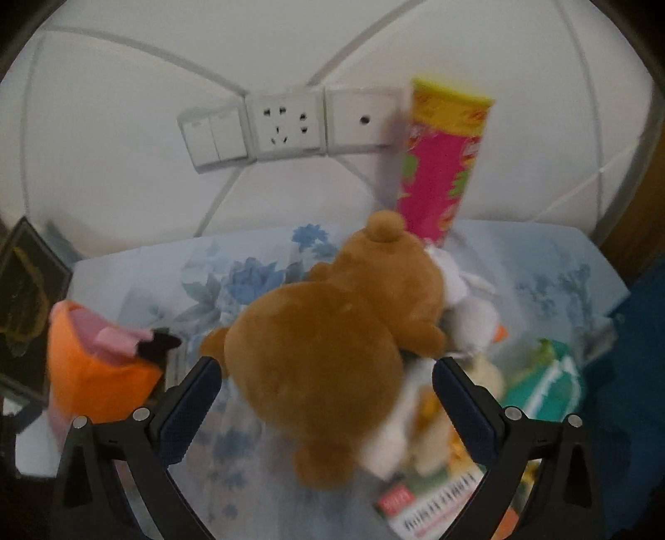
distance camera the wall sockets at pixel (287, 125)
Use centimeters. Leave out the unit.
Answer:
24.6
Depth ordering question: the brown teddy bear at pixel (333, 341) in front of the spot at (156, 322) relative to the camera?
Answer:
Yes.
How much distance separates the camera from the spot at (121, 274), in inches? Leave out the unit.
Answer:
11.8
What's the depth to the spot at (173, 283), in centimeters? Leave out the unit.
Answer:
28.5
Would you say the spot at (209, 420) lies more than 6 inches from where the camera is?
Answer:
Yes.
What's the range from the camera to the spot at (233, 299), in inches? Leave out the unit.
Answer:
10.6
